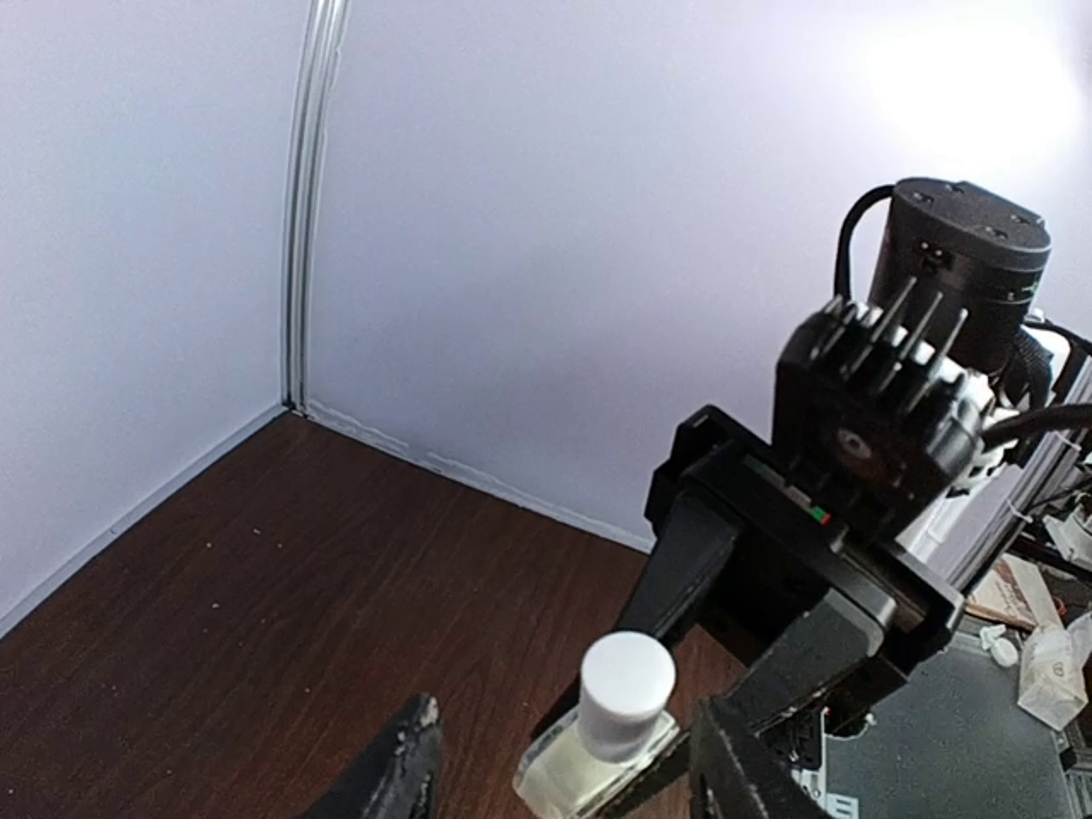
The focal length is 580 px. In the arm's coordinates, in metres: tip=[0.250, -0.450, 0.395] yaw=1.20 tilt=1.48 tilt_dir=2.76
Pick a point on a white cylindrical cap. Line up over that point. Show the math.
White cylindrical cap: at (627, 673)
Spot straight below the gripper: (567, 724)
Error right in the picture ≈ 0.007 m
Error up in the picture ≈ 0.003 m
Picture right, in the arm's axes = (cos(yaw), sin(yaw)) = (cos(1.20), sin(1.20)) = (0.362, 0.932)
Picture up, in the arm's axes = (-sin(yaw), cos(yaw)) = (-0.932, 0.362)
Move = error right × picture right + error up × picture up = 0.007 × (0.362, 0.932) + 0.003 × (-0.932, 0.362) = (0.000, 0.008) m
Target = tip + move = (0.250, -0.450) + (0.000, 0.008) = (0.250, -0.442) m
Length of the move = √(0.000² + 0.008²) = 0.008 m
Lined up before the move (within 0.02 m)? 0.008 < 0.02, so yes
